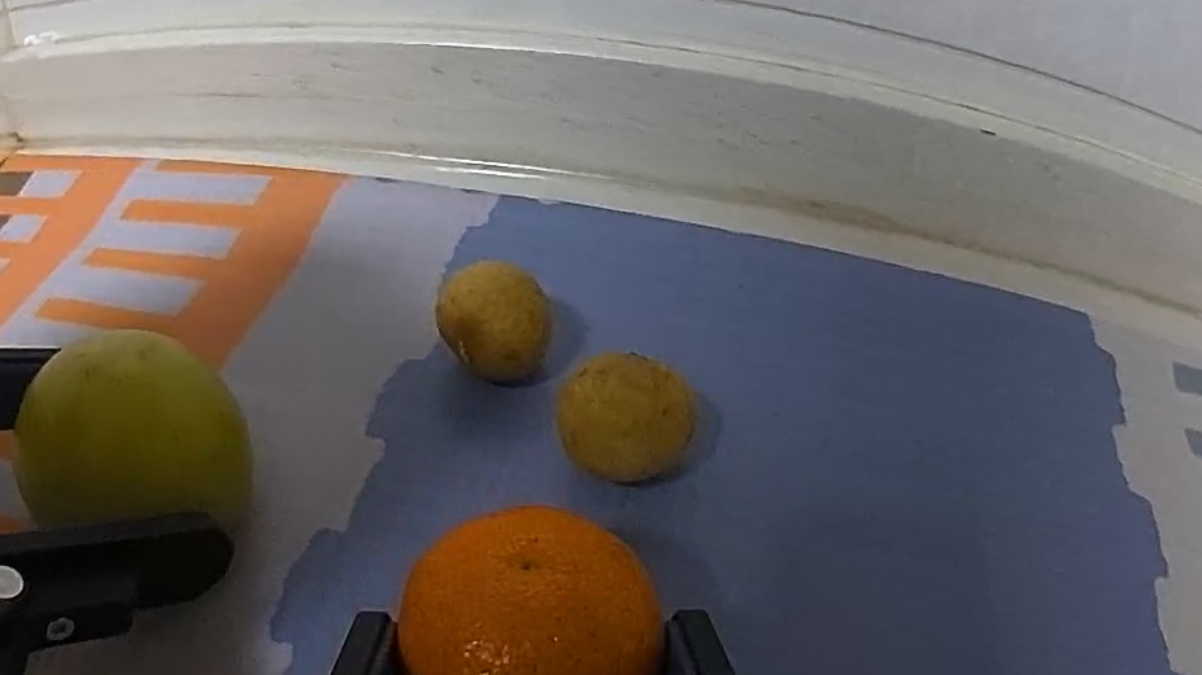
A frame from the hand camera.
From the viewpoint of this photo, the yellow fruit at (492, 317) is 0.17 m away.
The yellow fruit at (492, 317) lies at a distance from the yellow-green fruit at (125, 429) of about 0.08 m.
